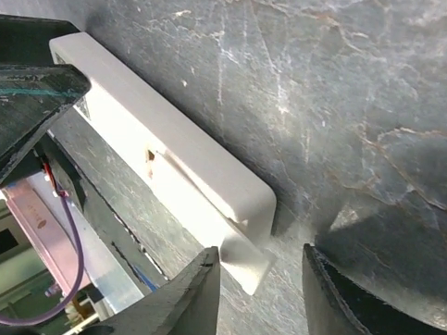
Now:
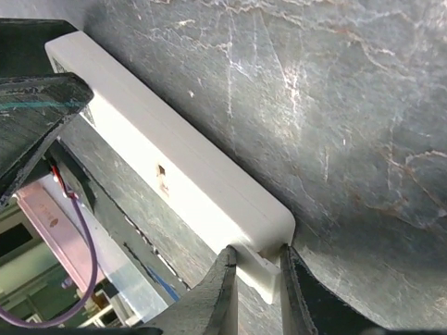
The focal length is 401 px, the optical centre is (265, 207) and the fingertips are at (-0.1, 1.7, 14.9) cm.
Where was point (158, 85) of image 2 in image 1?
[153, 76]
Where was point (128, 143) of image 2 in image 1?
[119, 133]
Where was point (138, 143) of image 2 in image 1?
[130, 130]
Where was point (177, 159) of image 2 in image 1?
[167, 144]
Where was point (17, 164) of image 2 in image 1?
[11, 149]
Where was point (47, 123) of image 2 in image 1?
[44, 111]
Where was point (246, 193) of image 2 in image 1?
[232, 178]
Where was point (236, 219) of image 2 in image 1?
[222, 195]
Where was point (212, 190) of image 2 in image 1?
[200, 173]
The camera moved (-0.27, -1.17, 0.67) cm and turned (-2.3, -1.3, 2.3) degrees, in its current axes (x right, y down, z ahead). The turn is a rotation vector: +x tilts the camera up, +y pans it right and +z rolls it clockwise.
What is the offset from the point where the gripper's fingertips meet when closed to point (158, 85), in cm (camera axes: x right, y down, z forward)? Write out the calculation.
Match in image 1: (153, 76)
Lens distortion: small
Corrected for the turn = (153, 76) rotated by (2.3, 1.3, -2.3) degrees = (156, 63)
Parallax in y = 63 - 85 = -22 px
Pixels from centre = 63 - 207 = -144 px
Depth = (focal length * move down - pixels from centre * move ahead) / parallax = (401 * (-1.17) - (-144) * 0.67) / (-22) = (-469.17 - (-96.48)) / (-22) = -372.69 / (-22) = 16.9 cm
Right of the camera = (x - centre x) * depth / focal length = (158 - 265) * 16.9 / 401 = -4.5 cm
Down from the camera = (y - centre y) * depth / focal length = (85 - 207) * 16.9 / 401 = -5.1 cm
Offset = (right, down, depth) - fingertips = (-4.5, -5.1, 16.9) - (-0.1, 1.7, 14.9) = (-4.4, -6.8, 2.0) cm
Between the fingers? no
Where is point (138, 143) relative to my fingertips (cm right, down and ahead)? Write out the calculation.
Match in image 1: (130, 130)
Lens distortion: small
Corrected for the turn = (130, 130) rotated by (2.3, 1.3, -2.3) degrees = (136, 119)
Parallax in y = 119 - 143 = -24 px
Pixels from centre = 119 - 207 = -88 px
Depth = (focal length * move down - pixels from centre * move ahead) / parallax = (401 * (-1.17) - (-88) * 0.67) / (-24) = (-469.17 - (-58.96)) / (-24) = -410.21 / (-24) = 17.1 cm
Right of the camera = (x - centre x) * depth / focal length = (138 - 265) * 17.1 / 401 = -5.4 cm
Down from the camera = (y - centre y) * depth / focal length = (143 - 207) * 17.1 / 401 = -2.7 cm
Offset = (right, down, depth) - fingertips = (-5.4, -2.7, 17.1) - (-0.1, 1.7, 14.9) = (-5.3, -4.4, 2.2) cm
Between the fingers? no
